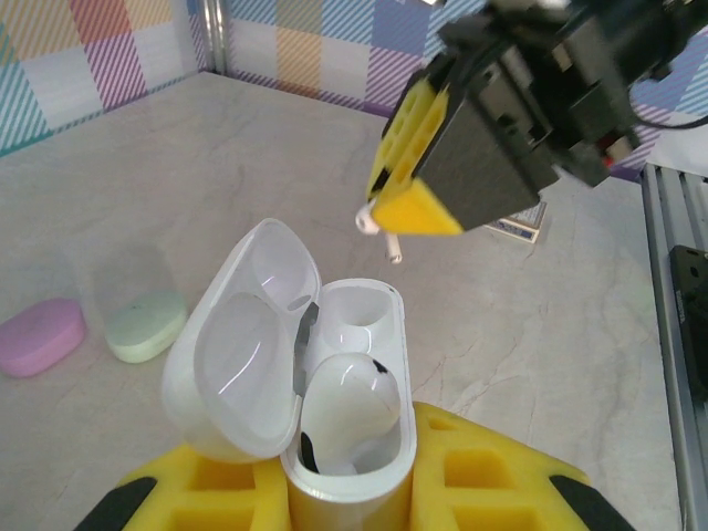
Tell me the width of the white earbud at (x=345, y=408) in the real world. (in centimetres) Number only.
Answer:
1.3
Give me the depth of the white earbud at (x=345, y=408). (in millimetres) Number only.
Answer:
63
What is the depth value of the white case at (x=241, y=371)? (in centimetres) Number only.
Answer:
6.5
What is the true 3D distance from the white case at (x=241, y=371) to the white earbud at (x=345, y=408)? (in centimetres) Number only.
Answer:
1.6
